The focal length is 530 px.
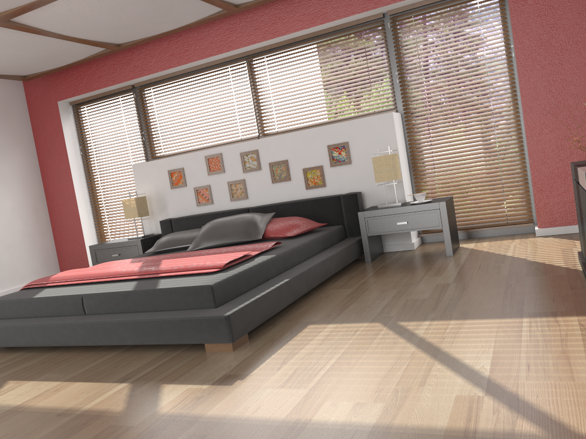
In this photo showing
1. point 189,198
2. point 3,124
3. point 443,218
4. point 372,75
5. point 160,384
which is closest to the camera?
point 160,384

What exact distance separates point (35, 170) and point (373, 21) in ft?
14.2

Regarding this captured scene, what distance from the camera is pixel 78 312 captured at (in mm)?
3168

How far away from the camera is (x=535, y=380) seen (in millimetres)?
1758

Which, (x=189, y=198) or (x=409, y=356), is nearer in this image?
(x=409, y=356)

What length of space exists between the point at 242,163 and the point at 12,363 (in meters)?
2.77

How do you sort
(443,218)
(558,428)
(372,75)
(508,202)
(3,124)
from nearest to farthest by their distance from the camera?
(558,428) → (443,218) → (508,202) → (372,75) → (3,124)

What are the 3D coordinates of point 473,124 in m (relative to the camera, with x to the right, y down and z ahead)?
(1.54, -0.82, 4.53)

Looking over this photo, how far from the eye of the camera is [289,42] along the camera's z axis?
509 cm

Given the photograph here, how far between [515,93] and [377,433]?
3.64 meters

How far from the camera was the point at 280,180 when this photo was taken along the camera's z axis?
5.04 m

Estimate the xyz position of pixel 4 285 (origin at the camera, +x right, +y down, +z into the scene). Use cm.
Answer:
(-319, 73, 589)

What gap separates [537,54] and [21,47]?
4.41 m

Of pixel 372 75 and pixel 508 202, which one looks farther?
pixel 372 75

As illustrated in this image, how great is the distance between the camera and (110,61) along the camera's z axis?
581 cm

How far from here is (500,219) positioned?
4.55m

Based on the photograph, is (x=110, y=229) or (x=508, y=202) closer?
(x=508, y=202)

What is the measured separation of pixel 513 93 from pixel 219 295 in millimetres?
3105

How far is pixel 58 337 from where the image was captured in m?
3.04

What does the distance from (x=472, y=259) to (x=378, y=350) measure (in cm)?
182

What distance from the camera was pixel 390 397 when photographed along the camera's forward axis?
1808 millimetres

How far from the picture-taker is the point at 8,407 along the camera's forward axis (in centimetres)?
233

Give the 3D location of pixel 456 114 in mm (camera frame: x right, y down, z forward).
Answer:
(1414, -910, 4584)
